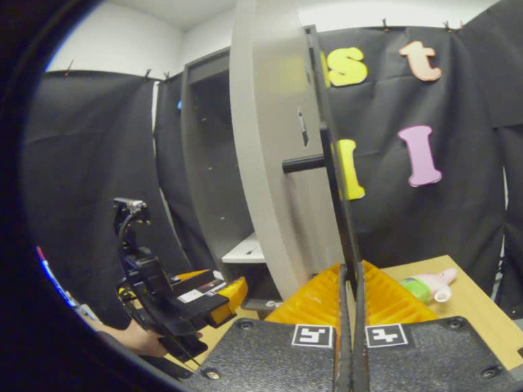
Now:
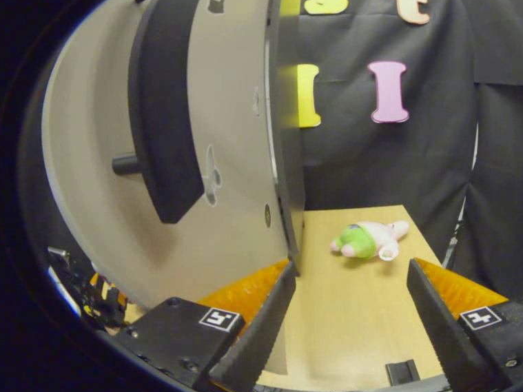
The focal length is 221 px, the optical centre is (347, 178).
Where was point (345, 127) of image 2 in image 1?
[387, 195]
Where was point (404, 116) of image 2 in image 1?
[438, 176]
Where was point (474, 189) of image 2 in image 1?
[510, 227]
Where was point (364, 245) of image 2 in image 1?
[420, 293]
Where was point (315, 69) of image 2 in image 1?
[352, 143]
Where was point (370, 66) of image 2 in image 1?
[400, 134]
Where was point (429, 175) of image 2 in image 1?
[469, 223]
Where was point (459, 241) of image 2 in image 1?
[505, 275]
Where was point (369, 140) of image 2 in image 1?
[410, 203]
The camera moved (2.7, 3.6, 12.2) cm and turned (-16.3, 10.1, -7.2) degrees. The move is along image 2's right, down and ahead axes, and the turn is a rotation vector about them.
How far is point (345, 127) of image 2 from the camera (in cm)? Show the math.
Same point in image 1: (387, 195)
Lens distortion: too large to triangulate
Depth by eye: about 86.3 cm
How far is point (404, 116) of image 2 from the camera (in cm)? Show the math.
Same point in image 1: (438, 176)
Lens distortion: too large to triangulate
Depth by eye: about 86.2 cm
